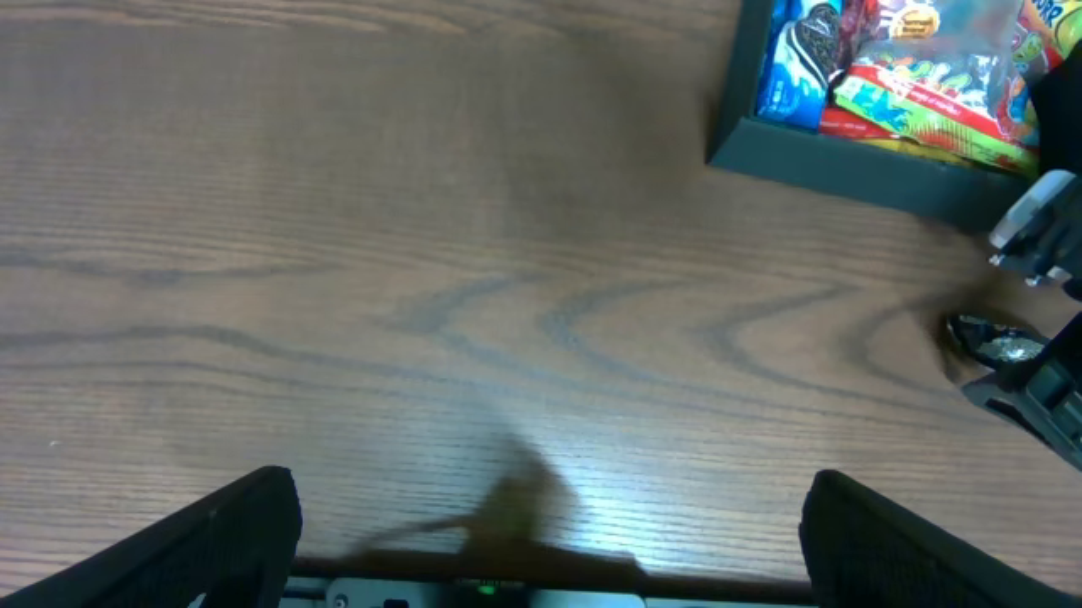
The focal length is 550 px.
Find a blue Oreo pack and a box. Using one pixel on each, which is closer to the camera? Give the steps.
Blue Oreo pack: pixel (802, 53), depth ~ 31.1 cm
Box: pixel (956, 195), depth ~ 34.5 cm
Comparison: 31.1 < 34.5
Closer: blue Oreo pack
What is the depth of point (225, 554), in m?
0.076
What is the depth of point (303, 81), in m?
0.407
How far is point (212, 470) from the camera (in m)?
0.380
